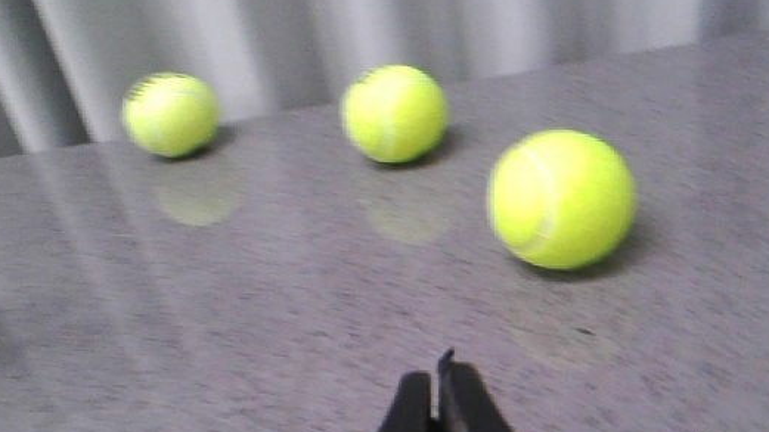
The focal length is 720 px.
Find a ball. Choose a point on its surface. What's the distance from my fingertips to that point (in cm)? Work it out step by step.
Where the fingertips would meet: pixel (445, 422), depth ~ 11.7 cm
Ball: pixel (560, 192), depth ~ 32.0 cm
Ahead = object depth - fingertip depth = 32.0 - 11.7 = 20.3 cm
Right of the fingertips ~ 5.6 cm
Down from the fingertips ~ -4.6 cm
Total distance = sqrt(ahead**2 + right**2 + down**2) = sqrt(20.3**2 + 5.6**2 + (-4.6)**2) = 21.6 cm
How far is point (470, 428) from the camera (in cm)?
9.1
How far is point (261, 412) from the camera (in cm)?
30.4
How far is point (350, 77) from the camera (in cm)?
66.1
